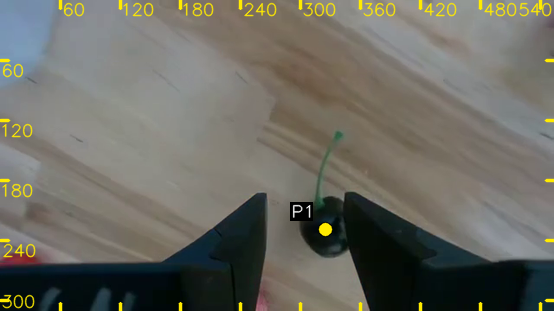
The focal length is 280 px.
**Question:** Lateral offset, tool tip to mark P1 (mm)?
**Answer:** 9 right

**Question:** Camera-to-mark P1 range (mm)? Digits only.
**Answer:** 126

